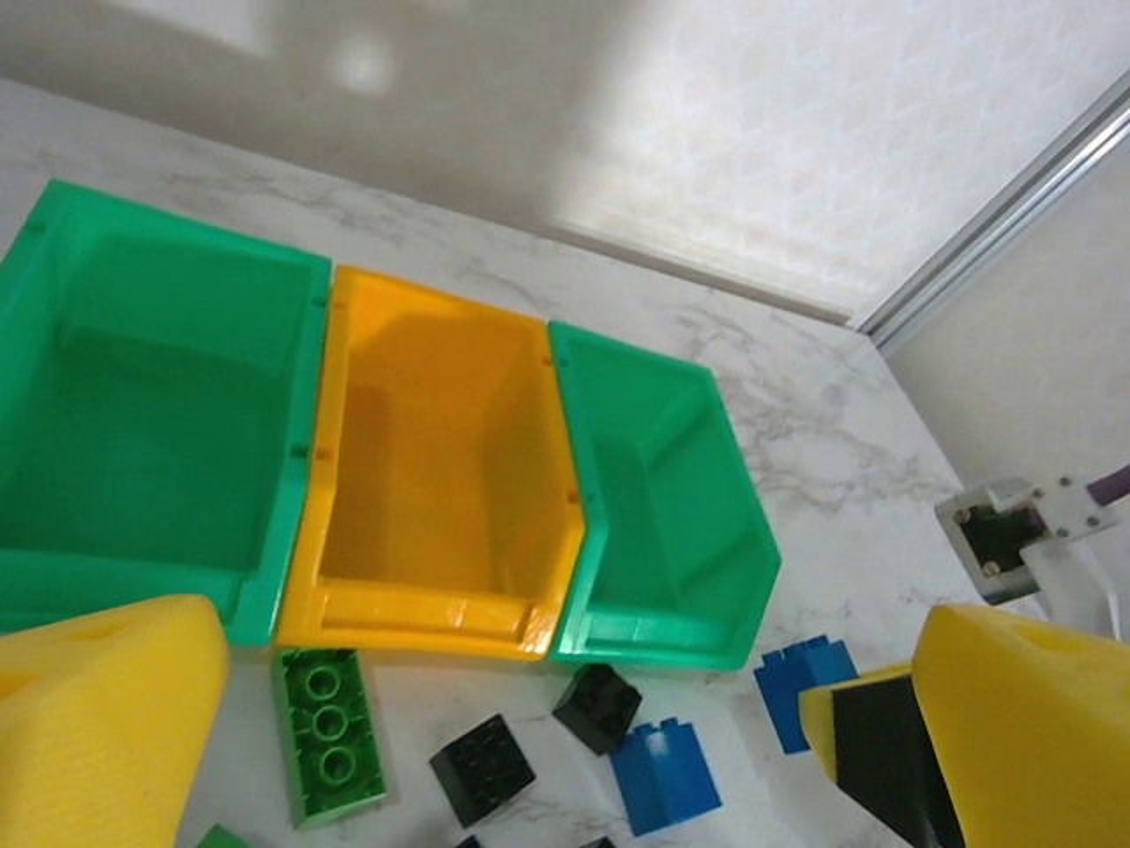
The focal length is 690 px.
If you flipped this picture across its horizontal axis, on which side of the green lego at (336, 776) would the blue lego at (661, 769) be: right or left?
A: left
B: right
Answer: B
Does the green lego at (336, 776) come before or after the image centre in a left-to-right scan?
A: after
B: before
Answer: B
If the length of the green lego at (336, 776) is found by multiplying the length of the orange-yellow bin at (442, 534) by some factor, would a factor smaller than 1 be wrong?
A: yes
B: no
Answer: B
